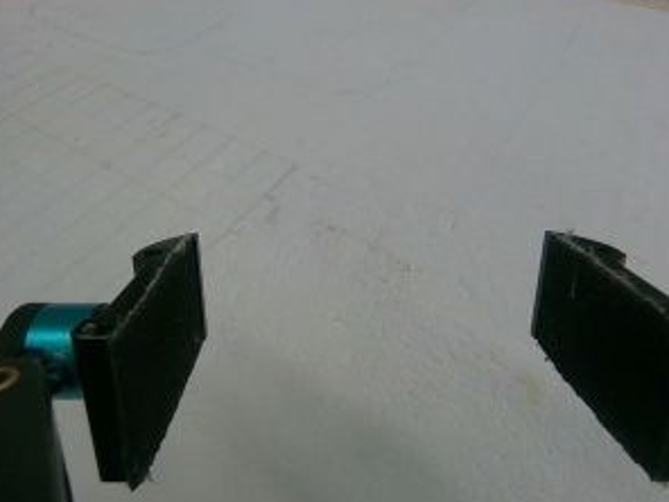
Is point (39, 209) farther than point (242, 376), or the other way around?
point (39, 209)

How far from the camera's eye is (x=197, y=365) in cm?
16.2

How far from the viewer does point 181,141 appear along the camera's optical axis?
0.241 m

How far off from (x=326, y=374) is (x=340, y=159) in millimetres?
109

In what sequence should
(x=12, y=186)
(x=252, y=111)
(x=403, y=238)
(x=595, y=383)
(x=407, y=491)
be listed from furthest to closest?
(x=252, y=111) → (x=12, y=186) → (x=403, y=238) → (x=407, y=491) → (x=595, y=383)

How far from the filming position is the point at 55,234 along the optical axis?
201mm

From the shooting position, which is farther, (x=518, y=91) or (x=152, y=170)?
(x=518, y=91)

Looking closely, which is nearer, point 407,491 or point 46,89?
point 407,491

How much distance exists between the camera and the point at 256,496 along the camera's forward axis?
0.448ft

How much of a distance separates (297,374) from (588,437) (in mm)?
90

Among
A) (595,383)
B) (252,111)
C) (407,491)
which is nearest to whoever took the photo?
(595,383)

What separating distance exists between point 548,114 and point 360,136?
98mm

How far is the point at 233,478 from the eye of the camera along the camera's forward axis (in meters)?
0.140

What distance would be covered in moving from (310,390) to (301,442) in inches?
0.66

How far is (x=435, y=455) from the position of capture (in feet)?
0.473

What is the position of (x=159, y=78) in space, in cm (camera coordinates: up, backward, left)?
(10.0, -28.0, 10.2)

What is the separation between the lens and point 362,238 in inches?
7.83

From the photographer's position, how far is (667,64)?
0.286m

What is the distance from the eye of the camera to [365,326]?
17.2 centimetres

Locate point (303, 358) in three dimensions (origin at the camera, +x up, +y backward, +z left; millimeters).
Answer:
(-36, -164, 10)

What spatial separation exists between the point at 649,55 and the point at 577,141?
10.6 centimetres

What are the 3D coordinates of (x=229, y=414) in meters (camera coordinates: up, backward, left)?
(-0.051, -0.152, 0.033)

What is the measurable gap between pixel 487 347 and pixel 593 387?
82mm
